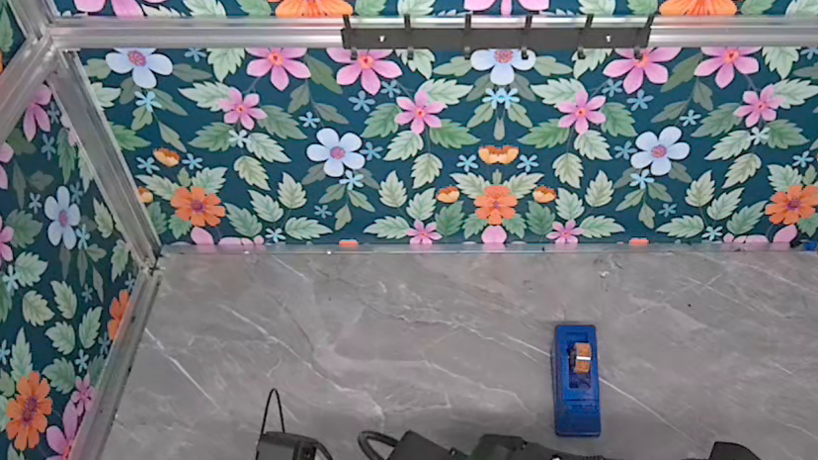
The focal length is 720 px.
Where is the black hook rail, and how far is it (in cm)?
(468, 37), 93.6 cm
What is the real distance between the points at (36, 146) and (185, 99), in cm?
20.5
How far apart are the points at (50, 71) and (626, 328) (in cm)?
88.0
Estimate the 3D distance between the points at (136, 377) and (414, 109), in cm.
57.1
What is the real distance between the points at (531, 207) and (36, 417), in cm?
79.0
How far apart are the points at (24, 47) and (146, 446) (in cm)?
54.1
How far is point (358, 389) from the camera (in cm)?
105.6
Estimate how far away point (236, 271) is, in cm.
120.6
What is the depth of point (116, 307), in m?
1.176
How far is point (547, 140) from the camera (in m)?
1.108
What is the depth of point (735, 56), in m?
0.999
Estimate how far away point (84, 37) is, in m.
0.946
